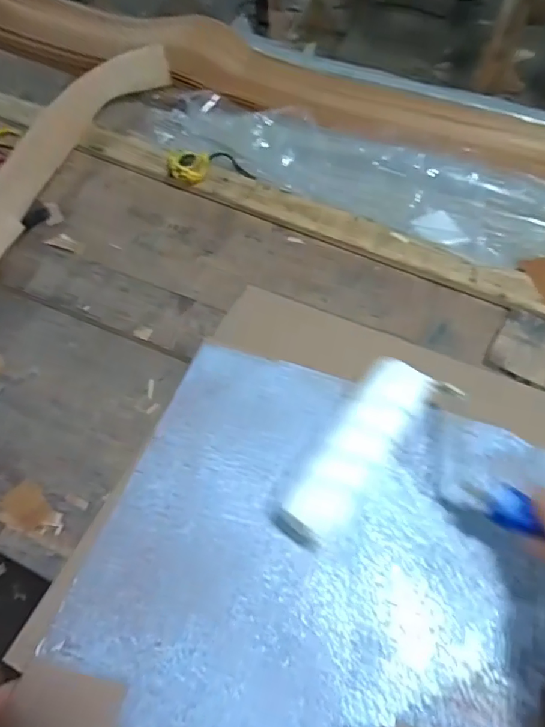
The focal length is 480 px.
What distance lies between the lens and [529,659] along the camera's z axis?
490mm

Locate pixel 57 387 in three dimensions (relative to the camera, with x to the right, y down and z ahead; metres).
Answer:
(-0.321, 0.036, 0.716)

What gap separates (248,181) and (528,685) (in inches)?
34.89

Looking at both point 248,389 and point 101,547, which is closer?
point 101,547

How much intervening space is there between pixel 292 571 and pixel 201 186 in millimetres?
721

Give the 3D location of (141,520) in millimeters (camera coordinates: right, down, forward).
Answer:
(-158, 189, 578)

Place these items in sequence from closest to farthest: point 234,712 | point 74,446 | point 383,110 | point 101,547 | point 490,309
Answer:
point 234,712 < point 101,547 < point 74,446 < point 490,309 < point 383,110

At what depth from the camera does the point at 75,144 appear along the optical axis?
1014 mm

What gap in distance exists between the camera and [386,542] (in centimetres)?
55.1

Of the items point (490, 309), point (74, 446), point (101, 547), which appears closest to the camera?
point (101, 547)

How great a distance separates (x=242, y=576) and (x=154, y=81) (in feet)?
3.42

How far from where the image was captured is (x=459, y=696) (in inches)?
18.76

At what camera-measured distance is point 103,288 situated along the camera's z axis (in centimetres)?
81.0

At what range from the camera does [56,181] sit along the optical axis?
3.170ft

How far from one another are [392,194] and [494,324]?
332mm

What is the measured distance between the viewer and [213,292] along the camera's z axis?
2.667 feet

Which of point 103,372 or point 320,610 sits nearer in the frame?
point 320,610

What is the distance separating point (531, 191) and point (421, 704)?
85.1 cm

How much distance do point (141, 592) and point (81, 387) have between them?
314 mm

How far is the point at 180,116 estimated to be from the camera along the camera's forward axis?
3.467ft

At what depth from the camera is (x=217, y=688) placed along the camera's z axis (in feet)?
1.61

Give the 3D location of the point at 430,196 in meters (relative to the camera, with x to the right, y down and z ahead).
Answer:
(0.299, -0.316, 0.908)

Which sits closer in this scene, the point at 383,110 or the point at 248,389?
the point at 248,389
